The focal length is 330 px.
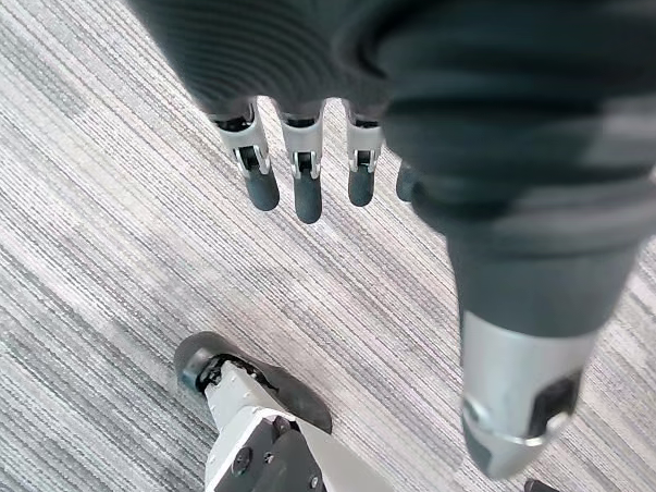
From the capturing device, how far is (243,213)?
421 millimetres

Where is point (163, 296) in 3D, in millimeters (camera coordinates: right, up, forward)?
(-192, -60, 385)

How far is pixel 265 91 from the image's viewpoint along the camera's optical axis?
0.274 feet

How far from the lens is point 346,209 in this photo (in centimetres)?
45.3

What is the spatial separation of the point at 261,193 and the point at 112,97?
1.198 feet

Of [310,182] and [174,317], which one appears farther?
[174,317]

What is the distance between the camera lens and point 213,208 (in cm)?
41.5

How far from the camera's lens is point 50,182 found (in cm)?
38.4

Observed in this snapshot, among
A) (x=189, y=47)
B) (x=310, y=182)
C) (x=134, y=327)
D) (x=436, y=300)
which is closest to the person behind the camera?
(x=189, y=47)

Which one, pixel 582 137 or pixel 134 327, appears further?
pixel 134 327

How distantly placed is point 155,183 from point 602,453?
71.3 centimetres

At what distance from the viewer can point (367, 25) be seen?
0.177ft

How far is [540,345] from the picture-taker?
5.9cm

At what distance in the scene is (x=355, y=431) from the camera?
0.394 meters

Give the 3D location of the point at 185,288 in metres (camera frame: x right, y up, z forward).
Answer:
(-0.169, -0.051, 0.390)

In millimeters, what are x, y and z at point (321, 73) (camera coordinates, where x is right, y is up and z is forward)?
(-1, 36, 72)

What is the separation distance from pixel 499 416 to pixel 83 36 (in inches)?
21.94

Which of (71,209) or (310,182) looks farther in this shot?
(71,209)

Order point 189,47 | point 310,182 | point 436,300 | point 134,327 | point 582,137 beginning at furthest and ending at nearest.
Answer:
point 436,300 → point 134,327 → point 310,182 → point 189,47 → point 582,137

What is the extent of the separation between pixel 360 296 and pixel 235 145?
12.79 inches

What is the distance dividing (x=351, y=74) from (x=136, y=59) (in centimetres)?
47.1

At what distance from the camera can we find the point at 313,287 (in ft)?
1.381

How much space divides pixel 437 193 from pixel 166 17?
0.196 ft
